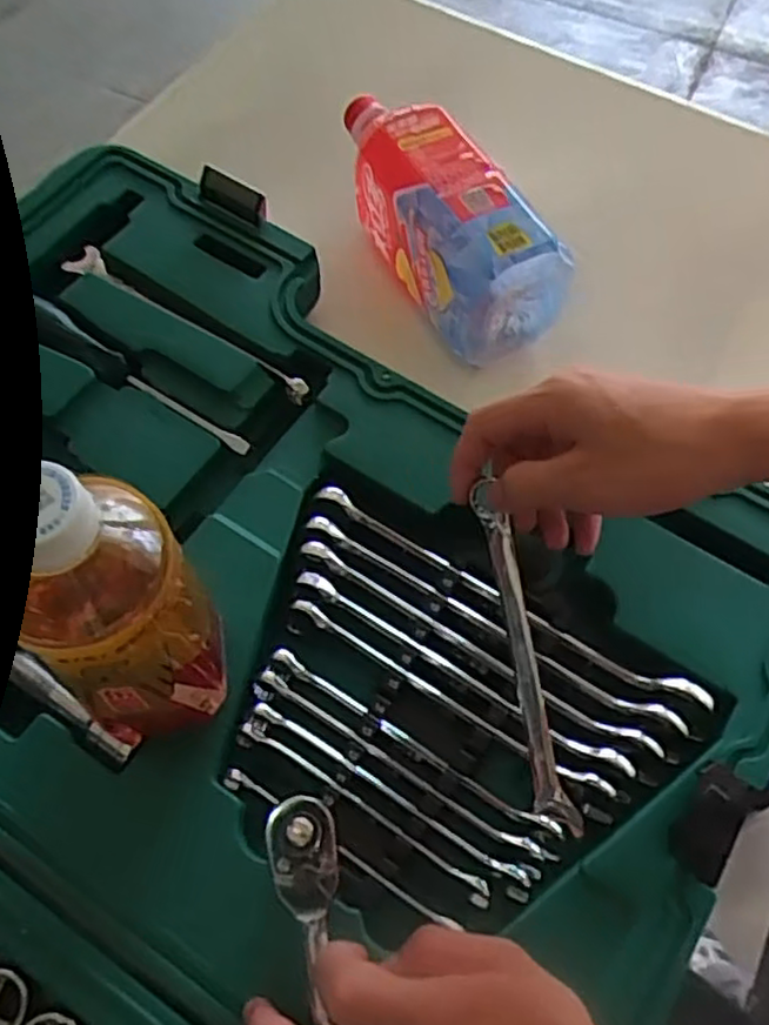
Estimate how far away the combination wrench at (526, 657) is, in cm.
39.7
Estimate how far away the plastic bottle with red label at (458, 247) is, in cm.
55.1
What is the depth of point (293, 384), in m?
0.517
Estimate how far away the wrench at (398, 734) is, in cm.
40.6
